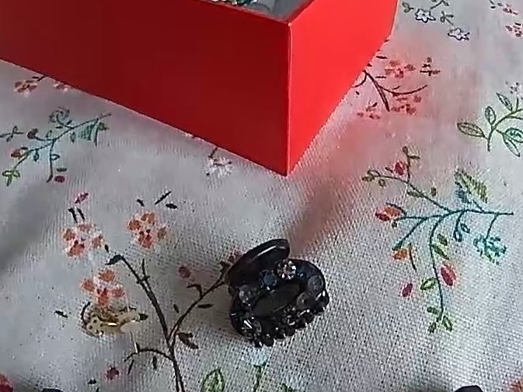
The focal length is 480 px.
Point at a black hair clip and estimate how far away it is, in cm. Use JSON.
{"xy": [276, 293], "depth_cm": 10.7}
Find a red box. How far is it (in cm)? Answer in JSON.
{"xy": [144, 55], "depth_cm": 13.0}
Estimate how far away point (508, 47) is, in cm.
16.7
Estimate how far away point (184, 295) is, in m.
0.125
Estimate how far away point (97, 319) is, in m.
0.122
